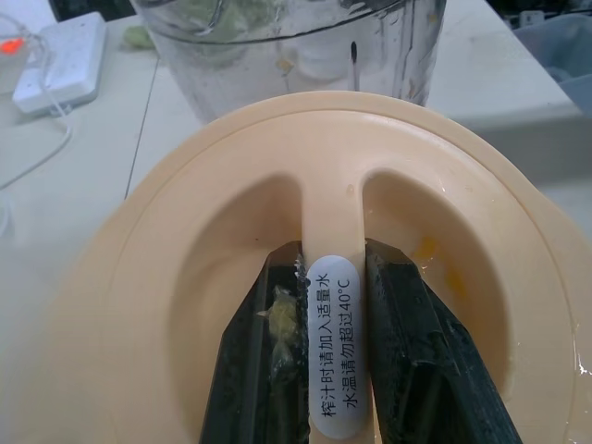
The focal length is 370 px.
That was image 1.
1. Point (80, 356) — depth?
About 0.083 meters.
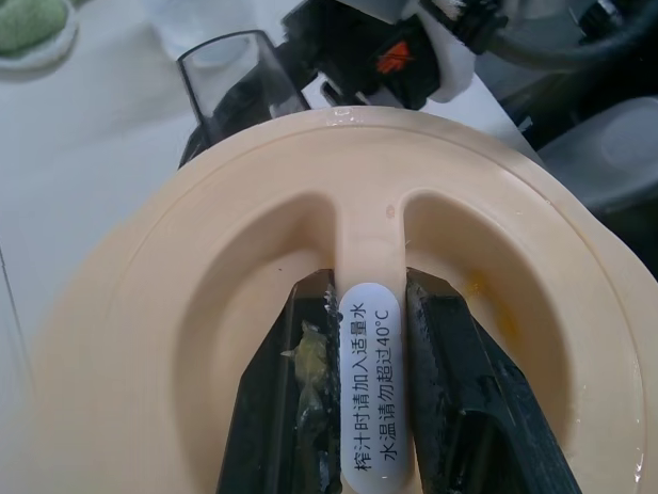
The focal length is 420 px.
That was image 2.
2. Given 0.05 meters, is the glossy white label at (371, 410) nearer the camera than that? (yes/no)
No.
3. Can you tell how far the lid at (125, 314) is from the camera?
About 0.096 meters.
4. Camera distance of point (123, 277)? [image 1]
About 0.090 meters.
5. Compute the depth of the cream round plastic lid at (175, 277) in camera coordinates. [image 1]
About 0.091 meters.
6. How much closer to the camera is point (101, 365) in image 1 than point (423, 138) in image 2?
0.034 meters.
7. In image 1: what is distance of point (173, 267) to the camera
About 0.091 meters.
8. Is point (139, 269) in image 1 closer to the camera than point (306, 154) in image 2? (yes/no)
Yes.
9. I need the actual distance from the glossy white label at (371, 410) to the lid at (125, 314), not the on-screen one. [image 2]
About 0.060 meters.
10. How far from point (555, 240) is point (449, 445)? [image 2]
About 0.066 meters.
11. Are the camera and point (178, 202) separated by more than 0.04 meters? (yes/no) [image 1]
Yes.
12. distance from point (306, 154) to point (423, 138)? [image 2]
About 0.033 meters.
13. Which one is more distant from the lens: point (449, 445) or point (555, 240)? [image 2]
Point (555, 240).
